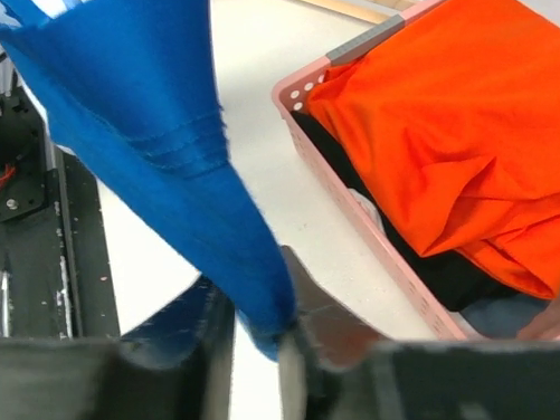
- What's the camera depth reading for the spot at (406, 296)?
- About 39.9 centimeters.
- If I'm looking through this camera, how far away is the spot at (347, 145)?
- About 38.8 centimeters.
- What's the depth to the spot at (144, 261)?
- About 46.3 centimeters.
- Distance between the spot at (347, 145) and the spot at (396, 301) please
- About 13.5 centimeters.
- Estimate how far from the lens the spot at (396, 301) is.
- About 40.6 centimeters.
